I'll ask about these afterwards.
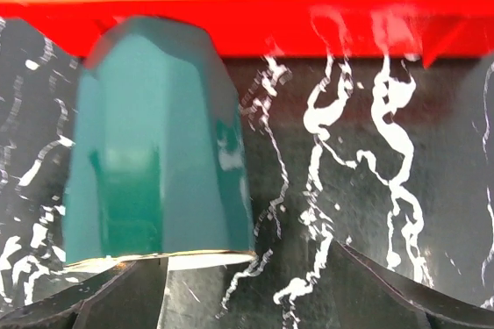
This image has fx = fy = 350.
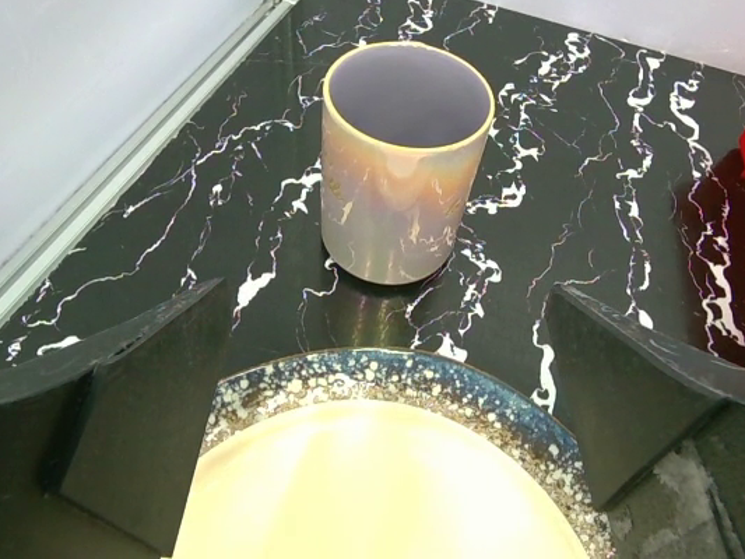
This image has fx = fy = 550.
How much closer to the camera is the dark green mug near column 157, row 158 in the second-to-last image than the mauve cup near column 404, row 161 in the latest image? 0.125 m
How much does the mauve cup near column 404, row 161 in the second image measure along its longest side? 0.138 m
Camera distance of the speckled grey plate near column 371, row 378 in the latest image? 0.279 m
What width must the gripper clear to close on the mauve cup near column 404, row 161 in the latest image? 0.080 m
